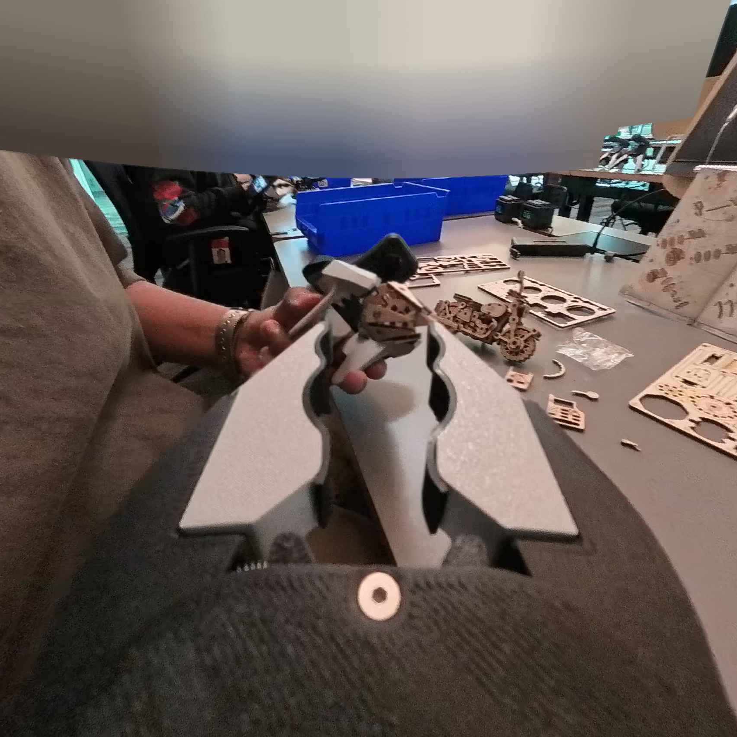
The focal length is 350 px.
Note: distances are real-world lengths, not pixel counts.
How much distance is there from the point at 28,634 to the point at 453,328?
371 millimetres

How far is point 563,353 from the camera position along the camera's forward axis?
0.364 meters

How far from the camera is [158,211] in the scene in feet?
3.659

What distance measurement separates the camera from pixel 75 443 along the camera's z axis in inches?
6.72

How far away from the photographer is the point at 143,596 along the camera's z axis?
0.056 m

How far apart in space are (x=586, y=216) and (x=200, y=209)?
2.438 metres

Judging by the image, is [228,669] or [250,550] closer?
[228,669]

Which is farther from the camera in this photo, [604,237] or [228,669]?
[604,237]

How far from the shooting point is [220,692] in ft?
0.144

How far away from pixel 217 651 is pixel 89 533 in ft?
0.585

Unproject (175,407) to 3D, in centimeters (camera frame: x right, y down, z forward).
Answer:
(-16.1, 3.1, 30.2)

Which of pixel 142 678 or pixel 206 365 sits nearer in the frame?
pixel 142 678

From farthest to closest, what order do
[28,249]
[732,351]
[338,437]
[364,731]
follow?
[732,351]
[338,437]
[28,249]
[364,731]

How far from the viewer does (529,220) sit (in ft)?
2.674

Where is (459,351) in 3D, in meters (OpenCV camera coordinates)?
(0.029, -0.006, 0.111)

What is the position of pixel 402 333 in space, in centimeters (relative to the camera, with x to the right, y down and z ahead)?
(1.8, -1.9, 17.6)

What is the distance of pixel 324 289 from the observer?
260mm

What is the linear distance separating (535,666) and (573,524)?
26 mm

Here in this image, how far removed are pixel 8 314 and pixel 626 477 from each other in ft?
1.167

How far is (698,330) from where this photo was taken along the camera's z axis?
0.388 m

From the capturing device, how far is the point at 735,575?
0.598ft

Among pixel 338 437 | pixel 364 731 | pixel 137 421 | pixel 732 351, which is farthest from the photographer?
pixel 732 351

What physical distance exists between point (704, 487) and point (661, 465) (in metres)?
0.024
